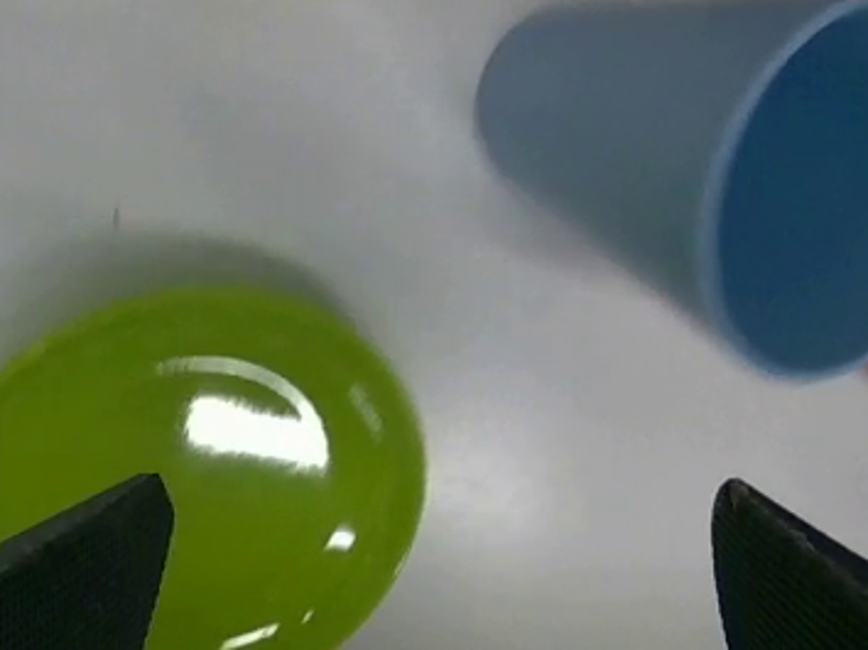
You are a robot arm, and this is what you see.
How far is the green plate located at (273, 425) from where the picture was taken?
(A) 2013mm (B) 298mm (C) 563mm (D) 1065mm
B
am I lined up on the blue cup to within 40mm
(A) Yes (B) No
B
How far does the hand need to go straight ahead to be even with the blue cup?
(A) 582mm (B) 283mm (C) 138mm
C
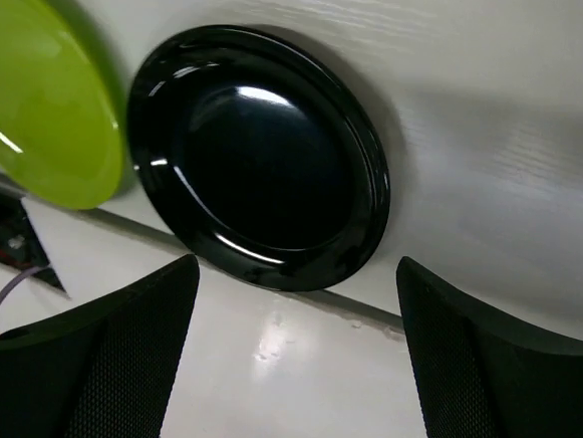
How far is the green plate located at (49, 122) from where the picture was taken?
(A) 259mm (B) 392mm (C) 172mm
A
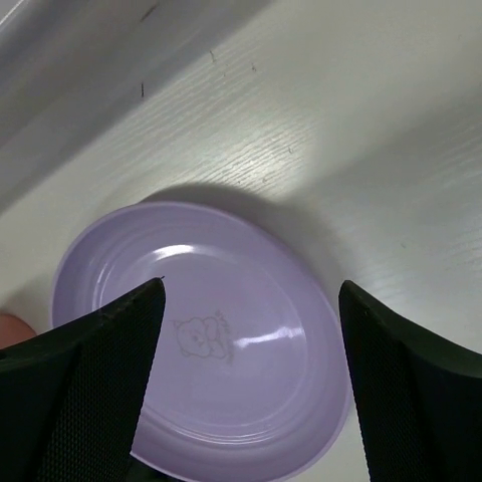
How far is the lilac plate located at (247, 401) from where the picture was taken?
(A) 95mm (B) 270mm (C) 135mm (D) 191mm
B
